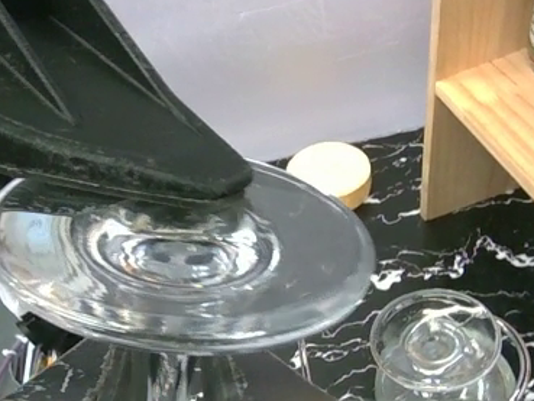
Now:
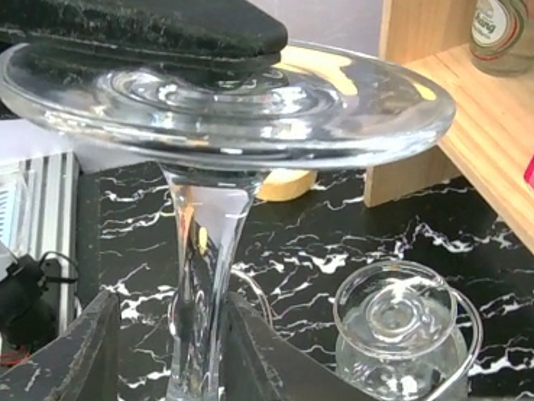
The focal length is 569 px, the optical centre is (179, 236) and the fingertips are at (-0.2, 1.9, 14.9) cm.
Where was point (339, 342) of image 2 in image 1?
[378, 375]
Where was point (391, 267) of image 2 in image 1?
[431, 296]
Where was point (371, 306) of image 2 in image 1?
[410, 336]
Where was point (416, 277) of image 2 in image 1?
[456, 306]
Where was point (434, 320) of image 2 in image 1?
[478, 351]
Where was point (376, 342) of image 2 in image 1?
[417, 375]
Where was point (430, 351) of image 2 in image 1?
[474, 382]
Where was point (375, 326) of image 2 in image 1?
[415, 357]
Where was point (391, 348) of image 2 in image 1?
[433, 380]
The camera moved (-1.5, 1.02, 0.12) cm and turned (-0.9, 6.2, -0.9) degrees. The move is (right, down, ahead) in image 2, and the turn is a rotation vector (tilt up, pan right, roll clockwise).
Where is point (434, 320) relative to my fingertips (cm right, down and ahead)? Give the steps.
In image 1: (478, 351)
Lens distortion: small
With the camera's turn undone = (478, 351) rotated by (0.9, -6.2, 0.9) degrees = (401, 340)
Shift in x = 401 − 434 = -33 px
Pixels from centre = 401 − 179 = 222 px
Depth = (focal length × move right − pixels from centre × move ahead) ÷ shift = (569 × (-1.5) − 222 × 0.12) ÷ (-33) = (-853.5 − 26.64) ÷ (-33) = -880.14 ÷ (-33) = 26.7 cm
Right of the camera = (x − centre x) × depth ÷ focal length = (434 − 179) × 26.7 ÷ 569 = 12.0 cm
Down from the camera = (y − centre y) × depth ÷ focal length = (320 − 236) × 26.7 ÷ 569 = 3.9 cm
Offset = (right, down, depth) − fingertips = (12.0, 3.9, 26.7) − (-0.2, 1.9, 14.9) = (12.2, 2.0, 11.8) cm
Between the fingers? no
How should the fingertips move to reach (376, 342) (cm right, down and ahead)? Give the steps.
In image 1: (417, 375)
Lens distortion: small
With the camera's turn undone = (417, 375) rotated by (0.9, -6.2, 0.9) degrees = (345, 364)
Shift in x = 345 − 376 = -31 px
Pixels from centre = 345 − 179 = 166 px
Depth = (focal length × move right − pixels from centre × move ahead) ÷ shift = (569 × (-1.5) − 166 × 0.12) ÷ (-31) = (-853.5 − 19.92) ÷ (-31) = -873.42 ÷ (-31) = 28.2 cm
Right of the camera = (x − centre x) × depth ÷ focal length = (376 − 179) × 28.2 ÷ 569 = 9.8 cm
Down from the camera = (y − centre y) × depth ÷ focal length = (342 − 236) × 28.2 ÷ 569 = 5.3 cm
Offset = (right, down, depth) − fingertips = (9.8, 5.3, 28.2) − (-0.2, 1.9, 14.9) = (10.0, 3.4, 13.3) cm
Between the fingers? no
